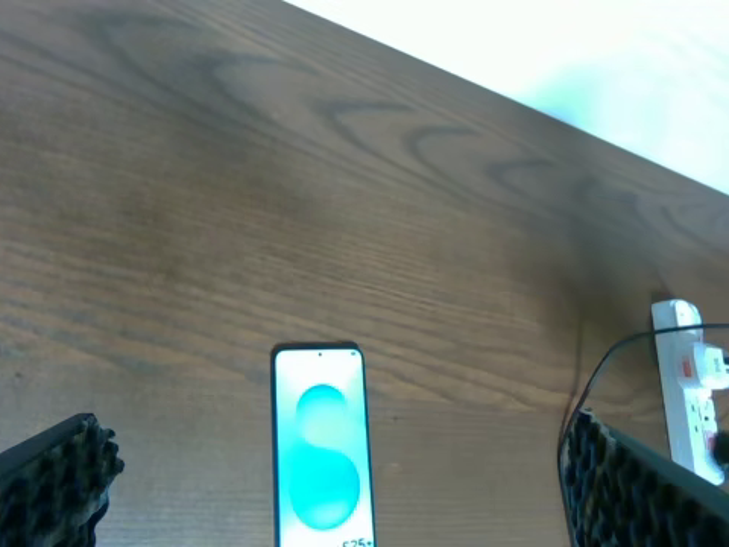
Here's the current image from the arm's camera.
depth at the spot at (43, 380) - 29.5 centimetres.
lens-to-spot at (310, 41) distance - 45.9 centimetres.
range to the spot at (723, 227) - 74.1 centimetres.
est. distance the spot at (723, 227) to the spot at (690, 412) - 33.7 centimetres.
depth margin the spot at (433, 145) over the spot at (316, 160) - 7.1 centimetres.
the spot at (690, 412) depth from viewpoint - 55.3 centimetres.
